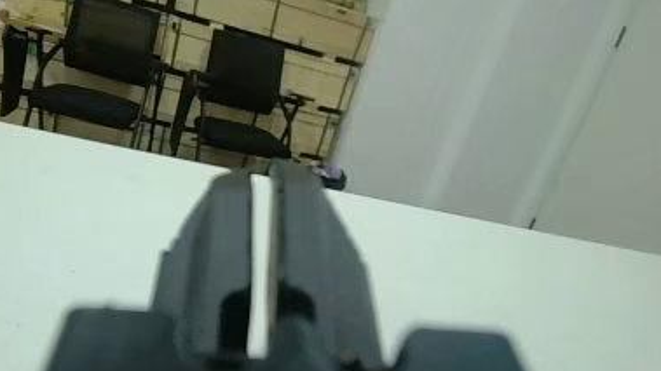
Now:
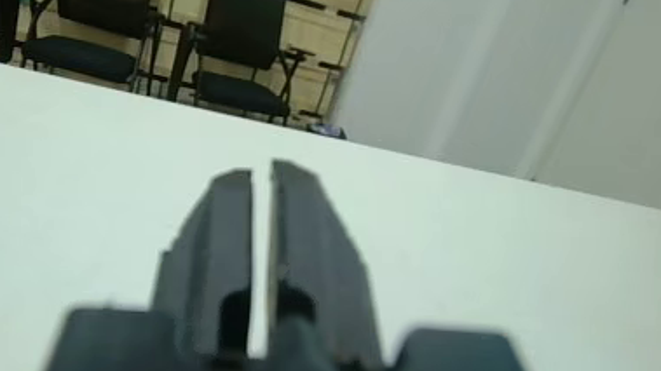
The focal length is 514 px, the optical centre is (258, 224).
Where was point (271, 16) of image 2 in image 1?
[271, 63]
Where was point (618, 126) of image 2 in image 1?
[615, 166]
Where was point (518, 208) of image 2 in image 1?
[525, 260]
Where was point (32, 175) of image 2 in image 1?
[44, 243]
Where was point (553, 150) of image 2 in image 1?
[552, 190]
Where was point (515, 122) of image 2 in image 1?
[513, 163]
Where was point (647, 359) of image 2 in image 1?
out of view
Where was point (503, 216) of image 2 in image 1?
[510, 270]
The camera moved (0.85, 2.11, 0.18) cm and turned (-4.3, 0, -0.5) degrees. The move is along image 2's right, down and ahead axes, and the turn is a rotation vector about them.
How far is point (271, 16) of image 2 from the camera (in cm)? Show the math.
Same point in image 1: (271, 63)
Lens distortion: small
With the camera's turn undone = (271, 63) rotated by (4.3, 0, 0.5) degrees = (273, 20)
Parallax in y = 20 − 16 = 4 px, too small to triangulate
Depth ≈ 293.9 cm
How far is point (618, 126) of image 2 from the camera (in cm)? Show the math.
Same point in image 1: (615, 166)
Lens distortion: small
With the camera's turn undone = (615, 166) rotated by (4.3, 0, 0.5) degrees = (620, 130)
Parallax in y = 130 − 126 = 4 px, too small to triangulate
Depth ≈ 271.5 cm
